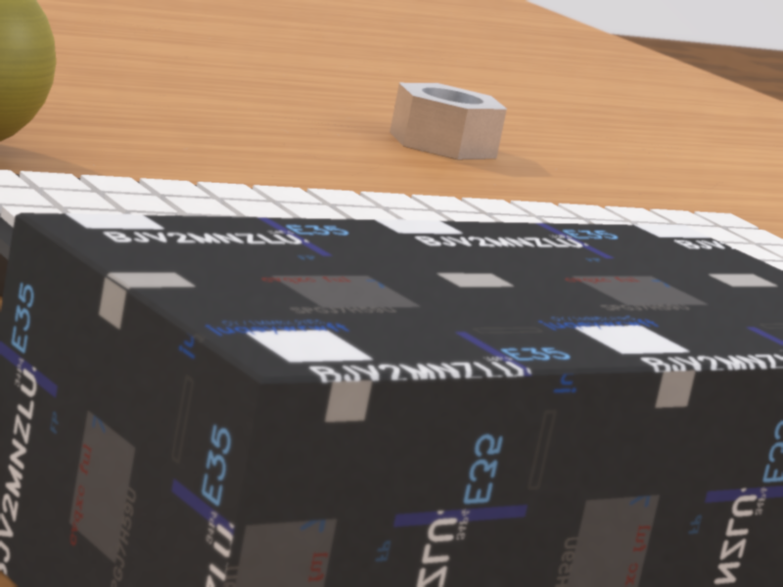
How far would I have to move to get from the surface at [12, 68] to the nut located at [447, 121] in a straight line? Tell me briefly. About 21.3 centimeters apart.
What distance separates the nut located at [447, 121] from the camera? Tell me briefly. Around 88.3 centimeters.
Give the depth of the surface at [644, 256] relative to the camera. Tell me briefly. About 49.3 centimeters from the camera.
